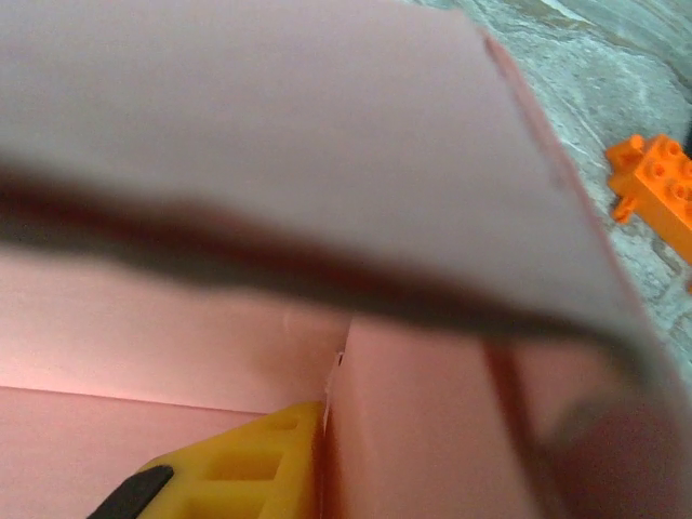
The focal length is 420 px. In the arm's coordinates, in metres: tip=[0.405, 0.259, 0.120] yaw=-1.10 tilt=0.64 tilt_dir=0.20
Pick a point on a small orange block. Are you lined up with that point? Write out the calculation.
Small orange block: at (652, 170)
Where the gripper would land if lowered vertically: (308, 376)
Error right in the picture ≈ 0.175 m
Error up in the picture ≈ 0.099 m
Picture right, in the arm's axes = (cos(yaw), sin(yaw)) = (cos(-1.10), sin(-1.10)) = (0.454, -0.891)
Picture up, in the arm's axes = (-sin(yaw), cos(yaw)) = (0.891, 0.454)
Move = error right · picture right + error up · picture up = 0.175 · (0.454, -0.891) + 0.099 · (0.891, 0.454) = (0.168, -0.111) m
Target = tip + move = (0.405, 0.259) + (0.168, -0.111) = (0.573, 0.148) m
Length of the move = √(0.168² + (-0.111)²) = 0.201 m
Lined up (within 0.02 m)? 0.201 ≥ 0.02, so no
